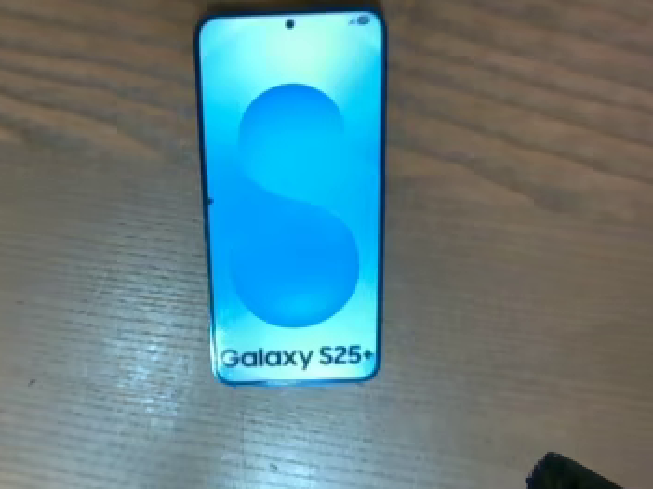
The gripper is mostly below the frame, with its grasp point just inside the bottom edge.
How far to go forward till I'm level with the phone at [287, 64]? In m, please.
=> The fingertips would draw even with the phone at [287, 64] after a forward move of 0.181 m.
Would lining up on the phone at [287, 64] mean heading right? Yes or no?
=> Yes.
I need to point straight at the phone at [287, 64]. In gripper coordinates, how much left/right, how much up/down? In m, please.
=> The alignment correction needed for the phone at [287, 64] in the tool frame is 0.019 m to the right and 0.041 m up.
